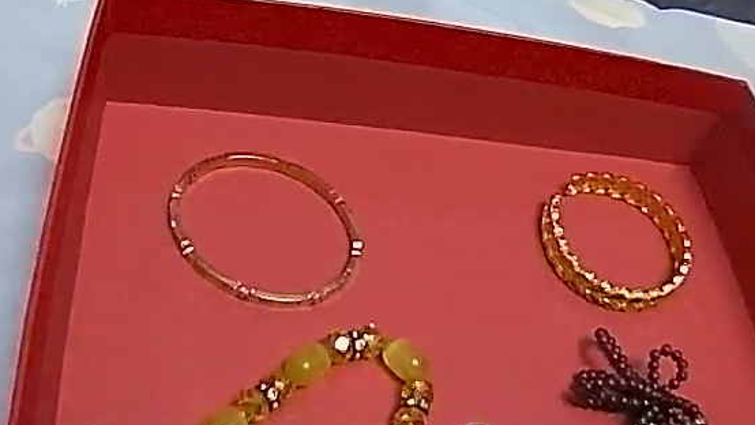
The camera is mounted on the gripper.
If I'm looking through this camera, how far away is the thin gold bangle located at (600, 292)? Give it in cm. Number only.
26.2
